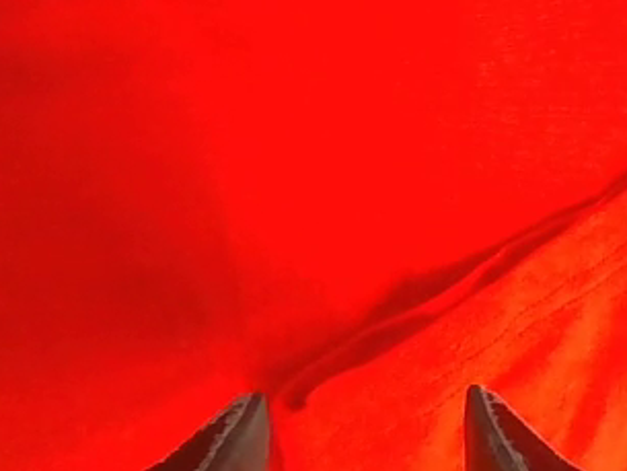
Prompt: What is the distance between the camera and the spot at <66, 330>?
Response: Approximately 14.4 cm.

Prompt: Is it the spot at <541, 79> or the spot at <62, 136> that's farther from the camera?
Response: It would be the spot at <541, 79>.

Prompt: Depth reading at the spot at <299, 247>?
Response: The spot at <299, 247> sits about 16.5 cm away.

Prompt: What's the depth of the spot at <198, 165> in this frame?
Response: It's about 15.2 cm away.

